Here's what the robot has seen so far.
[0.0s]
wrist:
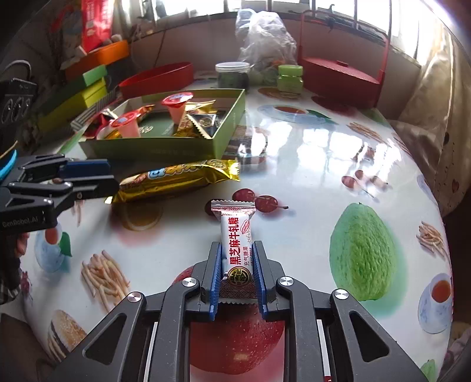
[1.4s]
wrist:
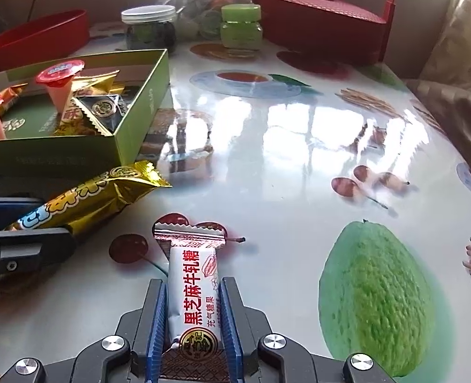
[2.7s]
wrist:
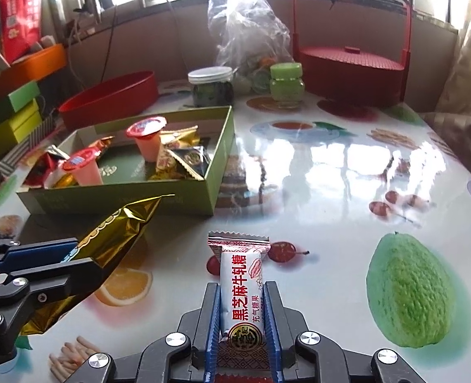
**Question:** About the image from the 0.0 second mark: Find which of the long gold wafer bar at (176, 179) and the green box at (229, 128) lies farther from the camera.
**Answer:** The green box

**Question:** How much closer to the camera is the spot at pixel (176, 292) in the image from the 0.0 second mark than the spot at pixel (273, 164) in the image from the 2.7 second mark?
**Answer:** 182 mm

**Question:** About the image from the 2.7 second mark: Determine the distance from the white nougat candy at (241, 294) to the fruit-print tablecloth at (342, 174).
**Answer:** 174 mm

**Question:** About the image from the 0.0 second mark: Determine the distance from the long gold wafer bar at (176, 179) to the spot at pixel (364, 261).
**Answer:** 174 mm

